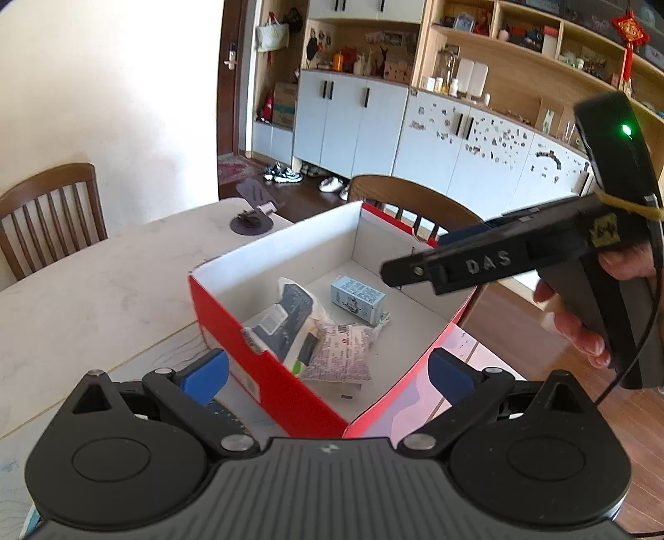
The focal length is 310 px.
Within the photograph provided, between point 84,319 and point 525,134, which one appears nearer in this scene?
point 84,319

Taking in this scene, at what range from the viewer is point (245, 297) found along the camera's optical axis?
1.166 ft

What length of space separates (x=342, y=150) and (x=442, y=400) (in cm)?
218.1

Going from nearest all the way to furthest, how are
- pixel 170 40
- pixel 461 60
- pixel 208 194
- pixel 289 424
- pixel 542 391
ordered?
pixel 542 391, pixel 289 424, pixel 170 40, pixel 208 194, pixel 461 60

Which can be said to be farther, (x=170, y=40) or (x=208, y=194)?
(x=208, y=194)

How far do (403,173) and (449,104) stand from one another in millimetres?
578

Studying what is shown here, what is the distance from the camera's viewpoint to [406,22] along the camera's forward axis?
55.94 inches

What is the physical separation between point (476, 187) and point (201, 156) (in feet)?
4.962

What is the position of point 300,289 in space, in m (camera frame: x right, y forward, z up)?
(-0.034, 0.345, -0.011)

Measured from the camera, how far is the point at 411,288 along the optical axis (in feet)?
1.451

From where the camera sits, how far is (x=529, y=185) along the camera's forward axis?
143.7cm

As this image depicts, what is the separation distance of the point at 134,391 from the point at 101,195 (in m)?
1.190

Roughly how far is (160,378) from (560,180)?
187.9cm

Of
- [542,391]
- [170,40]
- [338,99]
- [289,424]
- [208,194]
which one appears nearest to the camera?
[542,391]

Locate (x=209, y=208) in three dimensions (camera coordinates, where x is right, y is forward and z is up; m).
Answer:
(-0.248, 0.588, 0.145)

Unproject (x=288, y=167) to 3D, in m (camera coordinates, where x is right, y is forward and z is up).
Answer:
(-0.387, 2.665, 1.014)

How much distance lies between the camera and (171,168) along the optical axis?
107.8 centimetres

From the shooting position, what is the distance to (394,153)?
1936 mm

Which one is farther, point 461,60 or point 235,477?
point 461,60

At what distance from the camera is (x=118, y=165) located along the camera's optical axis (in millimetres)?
890

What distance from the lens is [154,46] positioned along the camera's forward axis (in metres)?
0.721

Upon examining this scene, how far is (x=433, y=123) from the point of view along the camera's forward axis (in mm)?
1660

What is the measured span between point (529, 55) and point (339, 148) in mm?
1544
